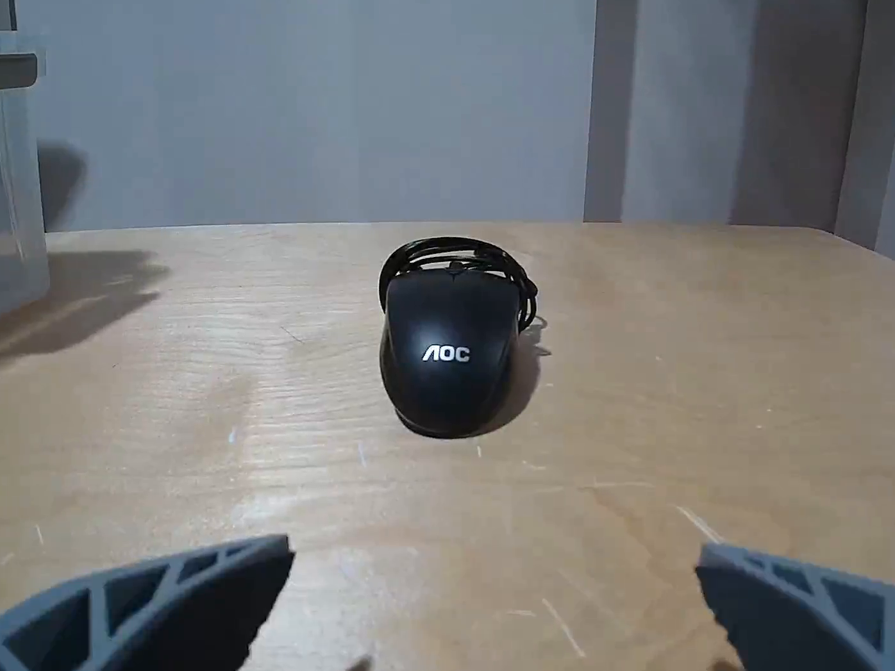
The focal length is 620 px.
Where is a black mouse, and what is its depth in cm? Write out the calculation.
Location: (459, 300)
Endpoints: (381, 336), (517, 336)
Size in the image = 517 - 381 = 136 px
Physical size ≈ 5.3 cm
Depth = focal length × physical size / size in the image = 620 × 5.3 / 136 = 24.2 cm
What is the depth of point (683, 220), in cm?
164.2
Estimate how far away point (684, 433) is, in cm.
23.8
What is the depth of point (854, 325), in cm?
35.3
